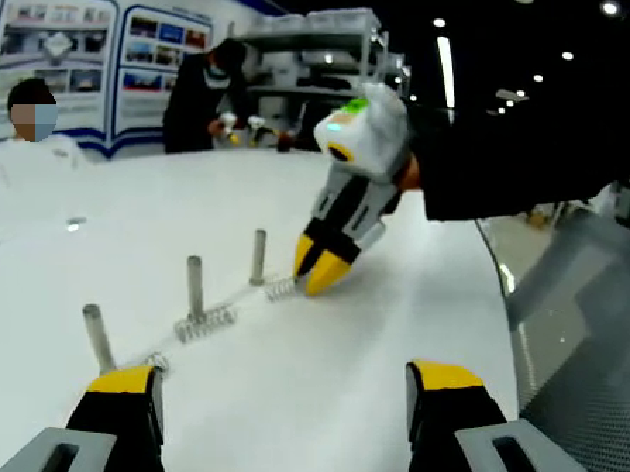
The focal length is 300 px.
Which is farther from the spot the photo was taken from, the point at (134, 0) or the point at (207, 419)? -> point at (134, 0)
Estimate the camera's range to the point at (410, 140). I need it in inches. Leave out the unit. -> 10.6
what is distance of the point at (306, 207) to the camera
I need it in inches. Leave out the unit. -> 23.4
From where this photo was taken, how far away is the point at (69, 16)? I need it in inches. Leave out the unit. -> 40.8
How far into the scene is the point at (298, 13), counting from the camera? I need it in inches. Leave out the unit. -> 126.5
